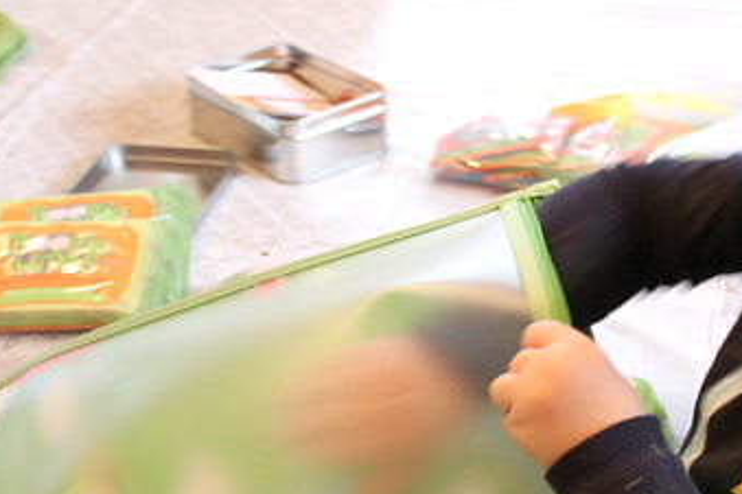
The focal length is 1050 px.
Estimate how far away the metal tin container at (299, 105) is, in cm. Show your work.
Opposite edges: (191, 113), (386, 113)
Actual span ≈ 16.3 cm
Span in the image = 386 − 191 = 195 px
Depth = focal length × actual span / span in the image = 1050 × 16.3 / 195 = 87.8 cm
